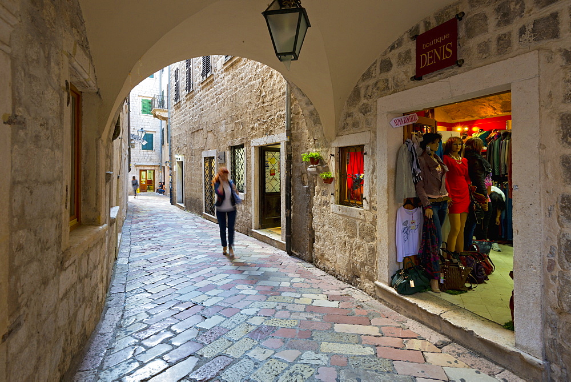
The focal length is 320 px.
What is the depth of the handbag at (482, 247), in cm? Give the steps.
Endpoints: (472, 243), (492, 243)
Actual size: about 25.6 cm
Size in the image = 492 - 472 = 20 px
Depth = focal length * actual size / size in the image = 320 * 25.6 / 20 = 409.6 cm
